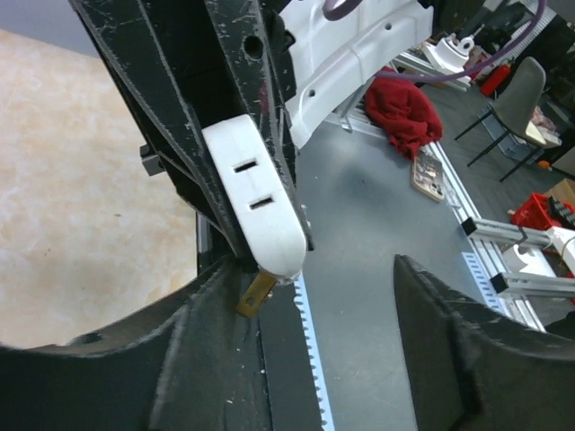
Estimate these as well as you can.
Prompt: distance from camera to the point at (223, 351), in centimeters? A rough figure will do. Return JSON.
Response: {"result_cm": 12}

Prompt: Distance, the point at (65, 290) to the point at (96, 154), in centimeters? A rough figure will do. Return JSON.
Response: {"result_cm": 18}

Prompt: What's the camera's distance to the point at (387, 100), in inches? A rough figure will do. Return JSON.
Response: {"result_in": 32}

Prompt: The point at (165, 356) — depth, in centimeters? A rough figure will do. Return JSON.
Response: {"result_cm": 8}

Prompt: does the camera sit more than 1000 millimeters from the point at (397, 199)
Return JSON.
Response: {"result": false}

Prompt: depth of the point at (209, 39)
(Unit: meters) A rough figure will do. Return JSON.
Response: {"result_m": 0.17}

